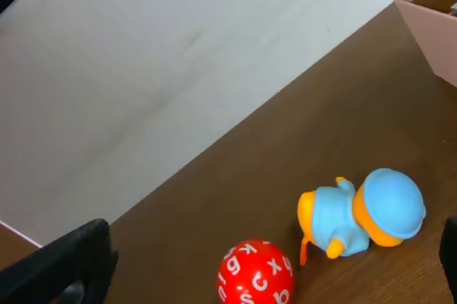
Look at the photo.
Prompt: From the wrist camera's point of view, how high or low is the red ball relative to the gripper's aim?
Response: Down: 157 mm

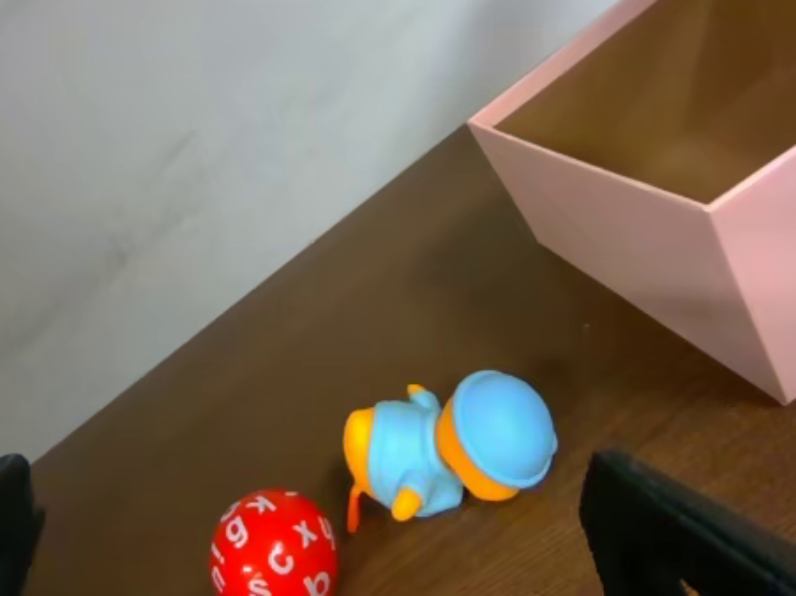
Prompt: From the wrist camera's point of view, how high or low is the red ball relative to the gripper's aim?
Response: Down: 158 mm

